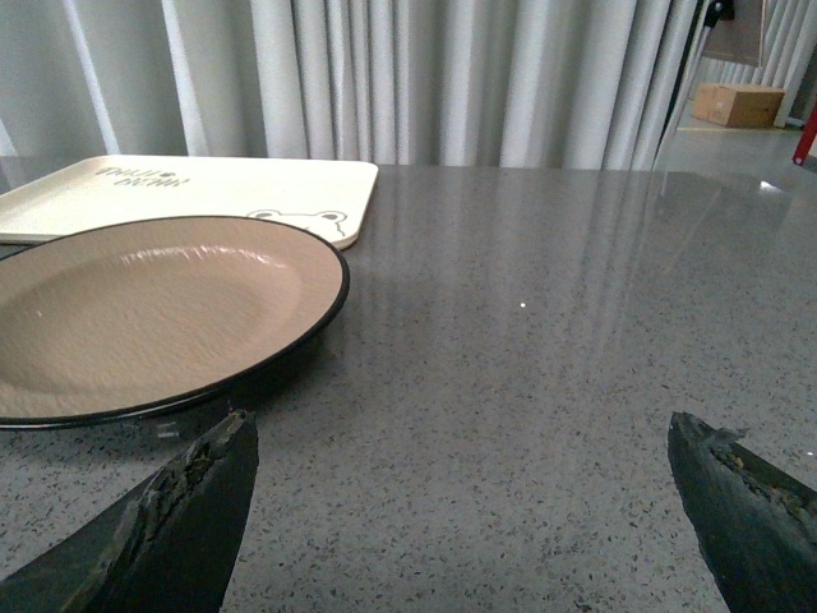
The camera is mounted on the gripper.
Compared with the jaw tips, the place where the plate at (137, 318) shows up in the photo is higher.
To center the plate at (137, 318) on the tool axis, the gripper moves 179 mm left and 92 mm down.
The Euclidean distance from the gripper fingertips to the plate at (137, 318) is 282 mm.
